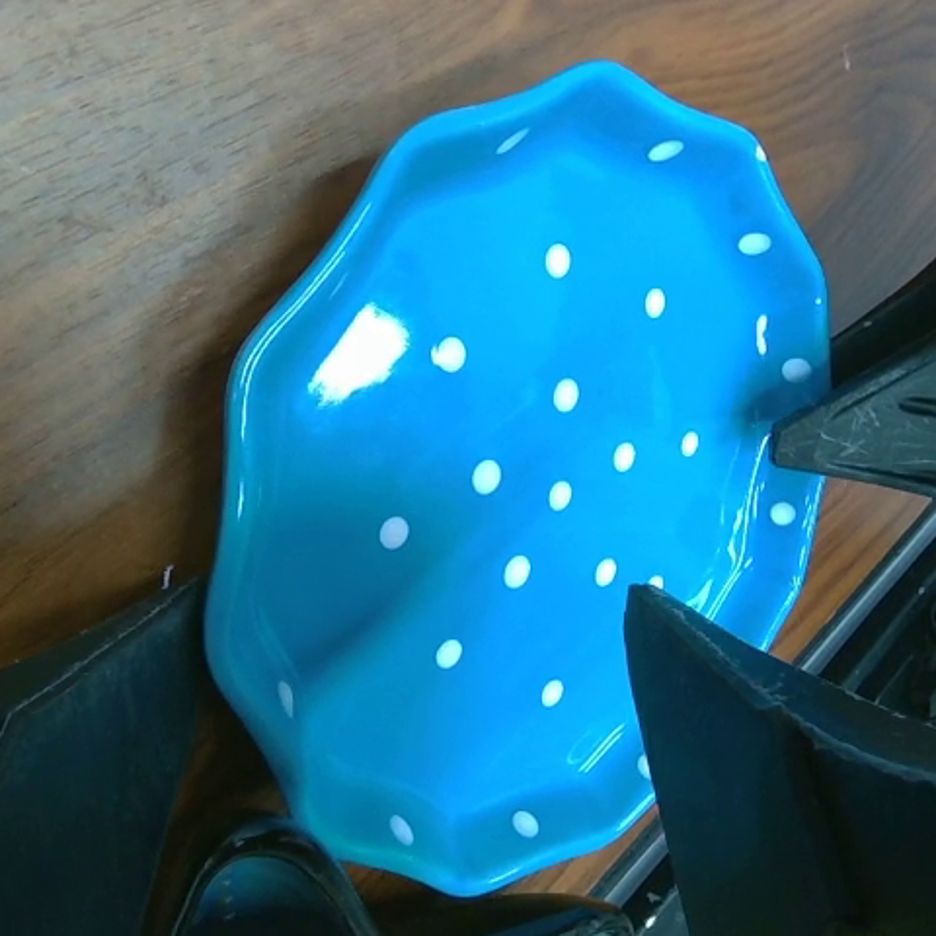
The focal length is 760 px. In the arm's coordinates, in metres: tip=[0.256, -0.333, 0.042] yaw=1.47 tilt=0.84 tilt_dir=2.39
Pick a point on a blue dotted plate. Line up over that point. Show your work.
Blue dotted plate: at (502, 410)
Going straight down, the gripper lands at: (367, 570)
Error right in the image ~ 0.036 m
Error up in the image ~ 0.033 m
Image right, in the arm's axes = (cos(yaw), sin(yaw)) = (cos(1.47), sin(1.47)) = (0.101, 0.995)
Image up, in the arm's axes = (-sin(yaw), cos(yaw)) = (-0.995, 0.101)
Move = error right * image right + error up * image up = 0.036 * (0.101, 0.995) + 0.033 * (-0.995, 0.101) = (-0.029, 0.039) m
Target = tip + move = (0.256, -0.333) + (-0.029, 0.039) = (0.227, -0.294) m
Length of the move = sqrt((-0.029)**2 + 0.039**2) = 0.049 m
Lined up already (within 0.02 m)? 0.049 >= 0.02, so no
